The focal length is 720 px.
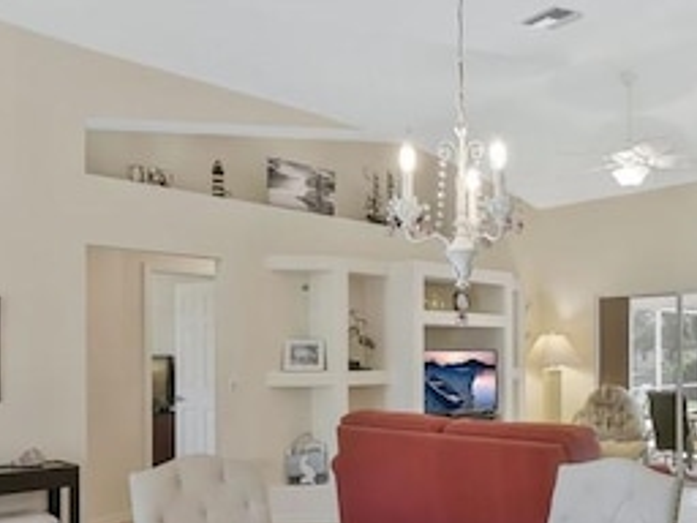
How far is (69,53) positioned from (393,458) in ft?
11.2

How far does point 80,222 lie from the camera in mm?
5460

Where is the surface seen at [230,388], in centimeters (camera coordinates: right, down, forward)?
(-88, 104, 610)

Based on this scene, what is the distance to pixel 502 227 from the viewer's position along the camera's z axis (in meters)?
3.01

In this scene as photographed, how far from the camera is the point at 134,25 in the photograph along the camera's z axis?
525cm

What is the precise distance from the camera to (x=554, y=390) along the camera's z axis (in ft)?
26.2

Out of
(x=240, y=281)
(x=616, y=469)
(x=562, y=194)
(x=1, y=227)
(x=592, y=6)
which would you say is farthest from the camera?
(x=562, y=194)

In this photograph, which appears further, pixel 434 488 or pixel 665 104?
pixel 665 104

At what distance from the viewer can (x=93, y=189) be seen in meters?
5.53

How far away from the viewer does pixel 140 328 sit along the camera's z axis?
260 inches

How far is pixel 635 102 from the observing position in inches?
209

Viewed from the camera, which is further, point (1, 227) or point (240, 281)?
point (240, 281)

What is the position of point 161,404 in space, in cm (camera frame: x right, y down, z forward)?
(-156, 131, 691)

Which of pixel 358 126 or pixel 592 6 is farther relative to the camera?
pixel 358 126

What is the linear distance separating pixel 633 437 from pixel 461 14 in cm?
467

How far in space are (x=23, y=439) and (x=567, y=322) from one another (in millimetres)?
5318

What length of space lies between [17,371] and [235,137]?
2576 millimetres

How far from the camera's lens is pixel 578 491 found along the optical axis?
2.52 m

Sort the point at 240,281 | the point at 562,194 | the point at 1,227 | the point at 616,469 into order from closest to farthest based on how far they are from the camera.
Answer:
the point at 616,469
the point at 1,227
the point at 240,281
the point at 562,194

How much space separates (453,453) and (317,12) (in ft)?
8.15

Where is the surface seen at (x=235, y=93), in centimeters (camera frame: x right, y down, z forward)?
(-77, -125, 627)

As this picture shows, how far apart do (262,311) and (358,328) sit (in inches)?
36.3

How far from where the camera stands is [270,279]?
20.9 ft
